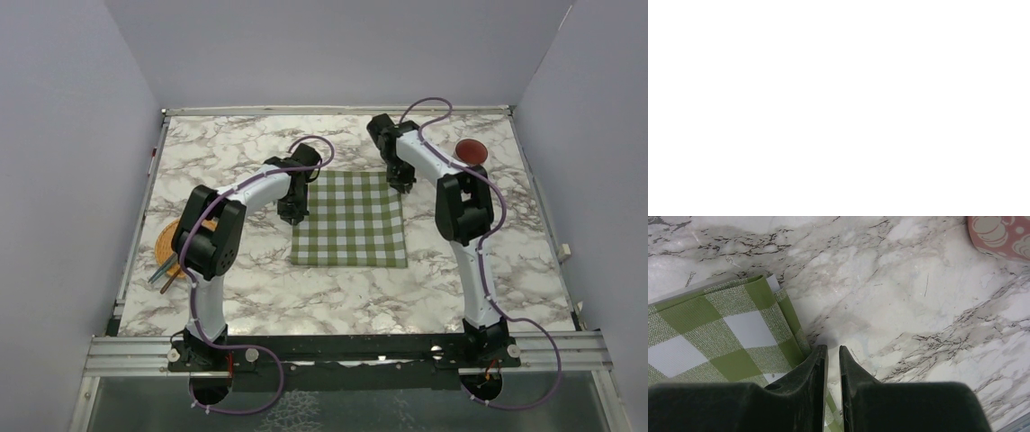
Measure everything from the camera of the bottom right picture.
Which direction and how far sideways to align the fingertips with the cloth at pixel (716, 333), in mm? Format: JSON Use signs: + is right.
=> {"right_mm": -67}
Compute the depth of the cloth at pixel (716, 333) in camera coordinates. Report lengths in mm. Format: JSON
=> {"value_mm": 113}
